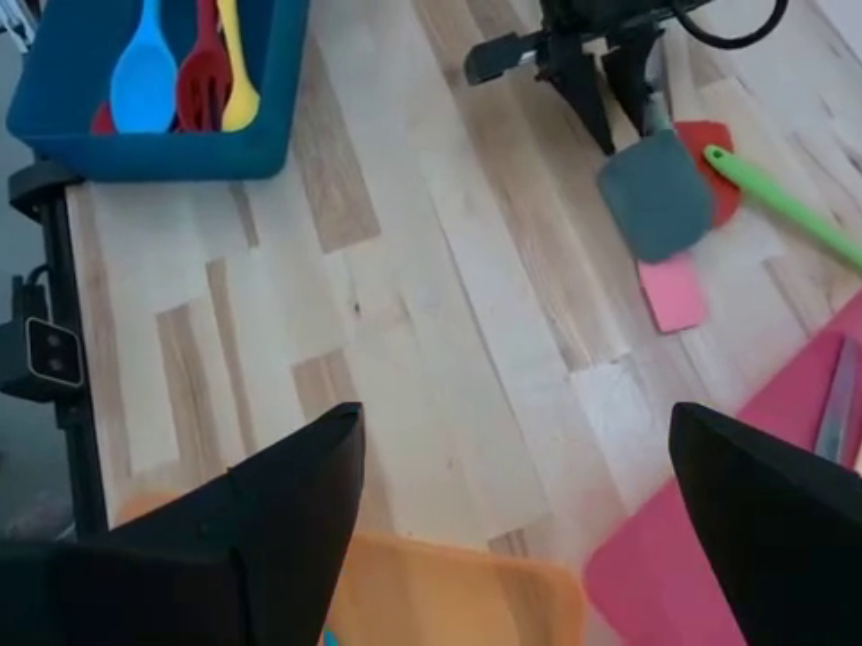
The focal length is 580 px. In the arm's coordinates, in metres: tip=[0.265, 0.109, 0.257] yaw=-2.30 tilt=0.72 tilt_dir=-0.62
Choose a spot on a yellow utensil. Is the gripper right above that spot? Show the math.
Yellow utensil: pixel (241, 97)
Where the gripper would land: (524, 505)
Error right in the picture ≈ -0.208 m
Error up in the picture ≈ 0.298 m
Picture right, in the arm's axes = (cos(yaw), sin(yaw)) = (cos(-2.30), sin(-2.30)) = (-0.666, -0.746)
Picture up, in the arm's axes = (-sin(yaw), cos(yaw)) = (0.746, -0.666)
Move = error right · picture right + error up · picture up = -0.208 · (-0.666, -0.746) + 0.298 · (0.746, -0.666) = (0.361, -0.043) m
Goal = tip + move = (0.265, 0.109) + (0.361, -0.043) = (0.626, 0.066) m
Length of the move = √(0.361² + (-0.043)²) = 0.364 m
Lined up (within 0.02 m)? 0.364 ≥ 0.02, so no
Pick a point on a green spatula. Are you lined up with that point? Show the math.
Green spatula: pixel (740, 171)
Where the gripper would land: (524, 505)
Error right in the picture ≈ 0.158 m
Error up in the picture ≈ 0.223 m
Picture right, in the arm's axes = (cos(yaw), sin(yaw)) = (cos(-2.30), sin(-2.30)) = (-0.666, -0.746)
Picture up, in the arm's axes = (-sin(yaw), cos(yaw)) = (0.746, -0.666)
Move = error right · picture right + error up · picture up = 0.158 · (-0.666, -0.746) + 0.223 · (0.746, -0.666) = (0.061, -0.266) m
Goal = tip + move = (0.265, 0.109) + (0.061, -0.266) = (0.326, -0.157) m
Length of the move = √(0.061² + (-0.266)²) = 0.273 m
Lined up (within 0.02 m)? 0.273 ≥ 0.02, so no
